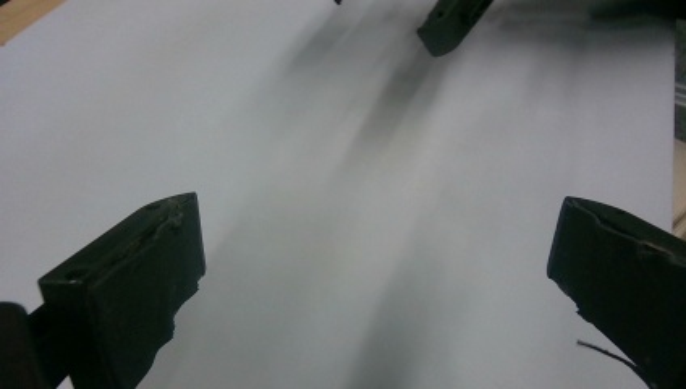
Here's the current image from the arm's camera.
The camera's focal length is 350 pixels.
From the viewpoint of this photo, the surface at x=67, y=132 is 24.6 centimeters away.
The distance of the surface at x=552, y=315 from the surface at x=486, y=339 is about 3.7 centimeters.
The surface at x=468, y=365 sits 16.5 centimeters from the camera.
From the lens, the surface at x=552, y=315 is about 17.5 centimeters away.
